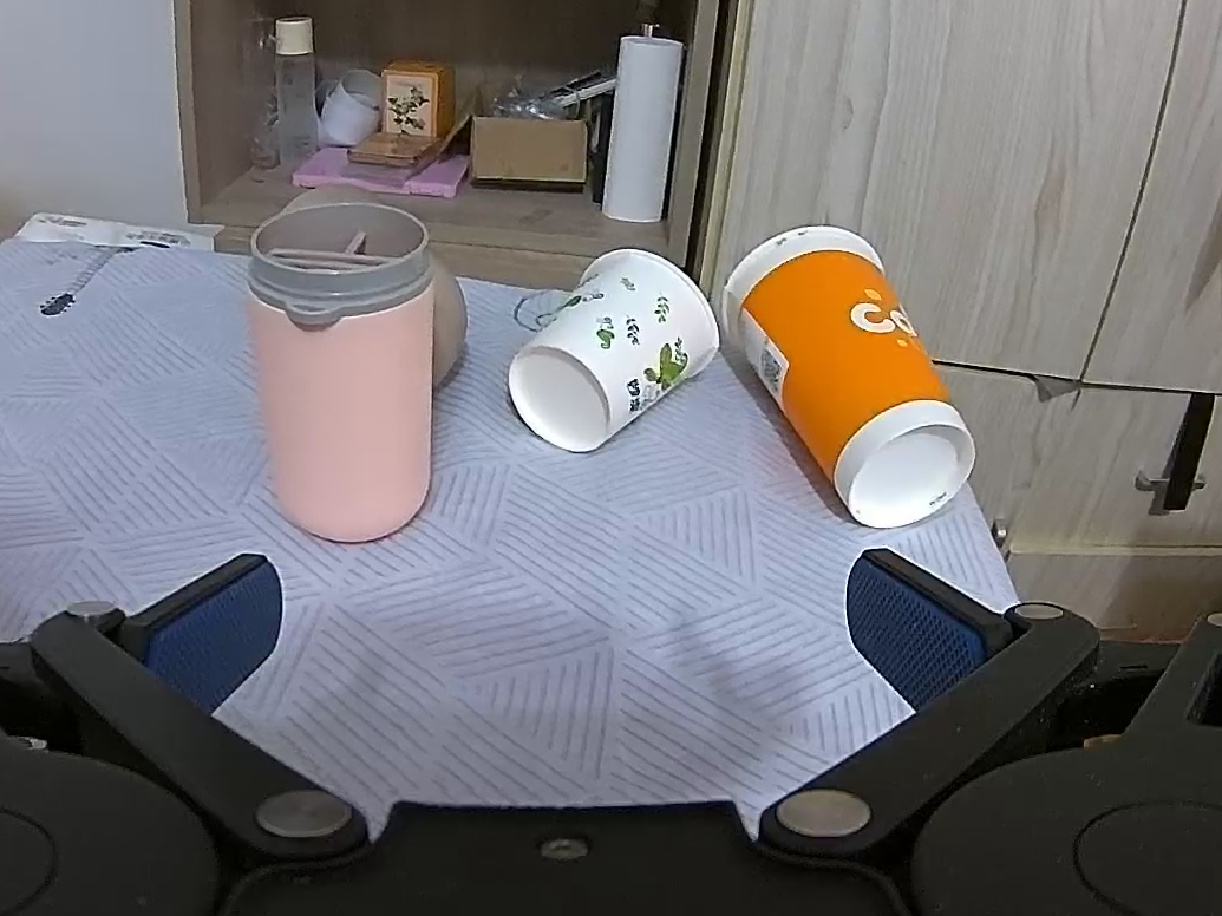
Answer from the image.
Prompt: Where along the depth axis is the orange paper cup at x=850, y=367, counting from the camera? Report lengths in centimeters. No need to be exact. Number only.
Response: 36

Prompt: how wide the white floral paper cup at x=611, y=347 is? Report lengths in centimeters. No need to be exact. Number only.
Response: 6

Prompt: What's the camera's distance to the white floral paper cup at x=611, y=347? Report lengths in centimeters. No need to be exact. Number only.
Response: 37

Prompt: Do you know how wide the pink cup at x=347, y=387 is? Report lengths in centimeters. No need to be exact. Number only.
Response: 6

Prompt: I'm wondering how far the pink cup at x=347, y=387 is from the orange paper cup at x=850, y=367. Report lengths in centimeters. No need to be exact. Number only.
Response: 21

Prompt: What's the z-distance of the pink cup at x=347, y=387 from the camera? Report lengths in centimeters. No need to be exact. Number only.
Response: 28

